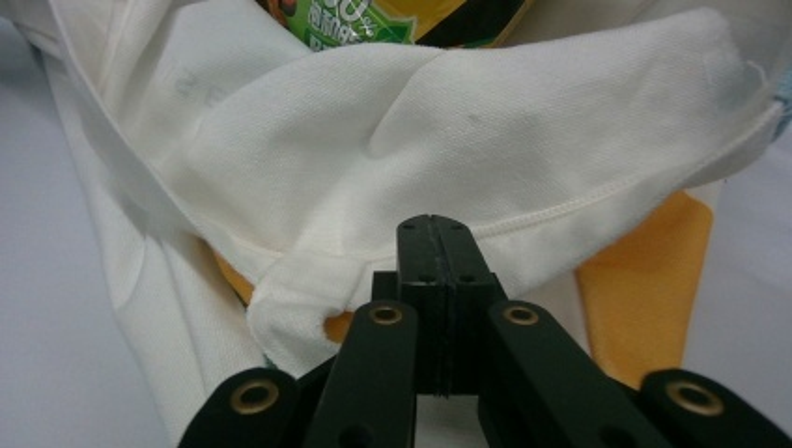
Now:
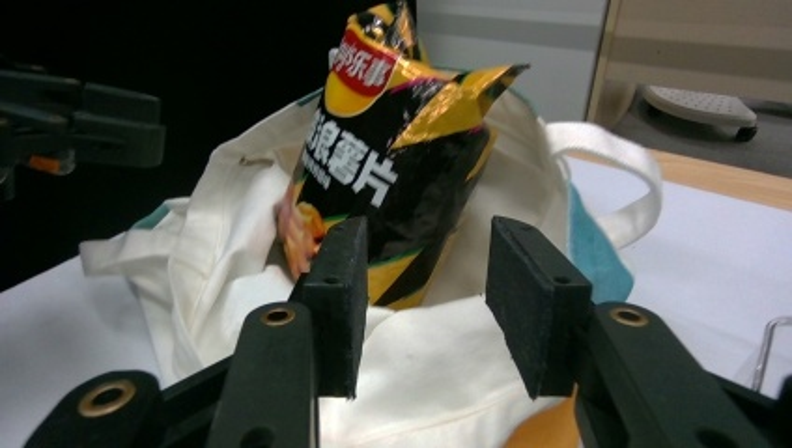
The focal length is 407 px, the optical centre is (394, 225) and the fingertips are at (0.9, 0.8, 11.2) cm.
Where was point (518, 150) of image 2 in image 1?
out of view
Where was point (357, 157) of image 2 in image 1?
out of view
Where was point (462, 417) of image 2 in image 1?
[544, 220]
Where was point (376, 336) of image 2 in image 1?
[414, 87]
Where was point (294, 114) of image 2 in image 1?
out of view
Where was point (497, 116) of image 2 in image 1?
out of view
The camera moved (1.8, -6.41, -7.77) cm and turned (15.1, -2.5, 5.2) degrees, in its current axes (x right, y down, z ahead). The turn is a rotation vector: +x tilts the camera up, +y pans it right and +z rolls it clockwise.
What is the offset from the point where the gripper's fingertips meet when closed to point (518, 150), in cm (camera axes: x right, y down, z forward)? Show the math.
In image 1: out of view, so can't triangulate
Depth by eye ≈ 25.5 cm
Right of the camera = (x - centre x) × depth / focal length = (518 - 394) × 25.5 / 407 = 7.8 cm
Down from the camera = (y - centre y) × depth / focal length = (150 - 225) × 25.5 / 407 = -4.7 cm
From the fingertips = (right, down, depth) - fingertips = (7.8, -4.7, 25.5) - (0.9, 0.8, 11.2) = (6.9, -5.5, 14.3) cm
Would the fingertips close on that exact spot? no
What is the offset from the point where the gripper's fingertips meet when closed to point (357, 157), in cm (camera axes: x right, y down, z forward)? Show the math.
In image 1: out of view, so can't triangulate
Depth by eye ≈ 20.9 cm
Right of the camera = (x - centre x) × depth / focal length = (357 - 394) × 20.9 / 407 = -1.9 cm
Down from the camera = (y - centre y) × depth / focal length = (157 - 225) × 20.9 / 407 = -3.5 cm
From the fingertips = (right, down, depth) - fingertips = (-1.9, -3.5, 20.9) - (0.9, 0.8, 11.2) = (-2.8, -4.3, 9.7) cm
Would the fingertips close on that exact spot? no
